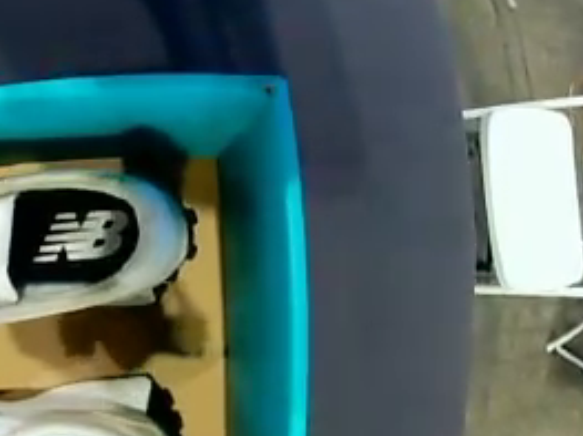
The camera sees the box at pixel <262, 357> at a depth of 249 millimeters.
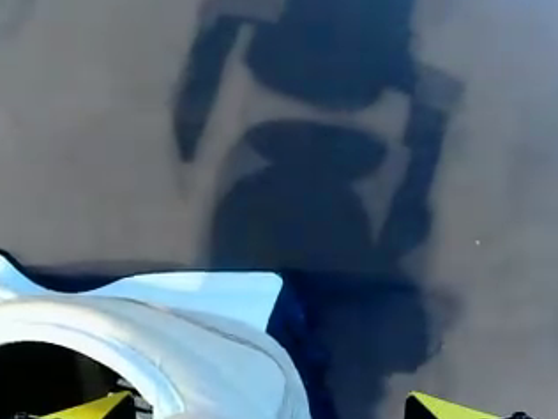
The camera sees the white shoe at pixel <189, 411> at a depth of 62 millimeters.
